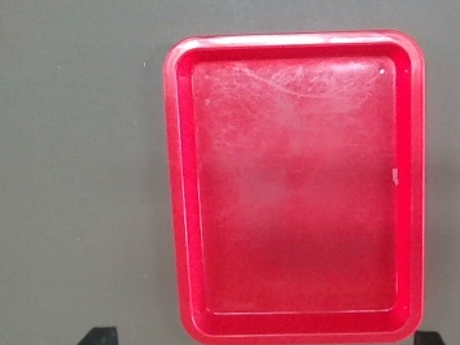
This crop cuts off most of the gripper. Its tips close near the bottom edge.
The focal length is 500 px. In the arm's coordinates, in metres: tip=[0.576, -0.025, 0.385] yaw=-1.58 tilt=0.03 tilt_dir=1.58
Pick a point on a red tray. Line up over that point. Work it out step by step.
Red tray: pixel (296, 130)
Going straight down, the gripper lands at: (300, 171)
Error right in the picture ≈ -0.004 m
Error up in the picture ≈ 0.046 m
Picture right, in the arm's axes = (cos(yaw), sin(yaw)) = (cos(-1.58), sin(-1.58)) = (-0.009, -1.000)
Picture up, in the arm's axes = (-sin(yaw), cos(yaw)) = (1.000, -0.009)
Move = error right · picture right + error up · picture up = -0.004 · (-0.009, -1.000) + 0.046 · (1.000, -0.009) = (0.046, 0.004) m
Goal = tip + move = (0.576, -0.025) + (0.046, 0.004) = (0.622, -0.021) m
Distance to move = √(0.046² + 0.004²) = 0.046 m
Lined up to begin with (within 0.02 m)? 0.046 ≥ 0.02, so no
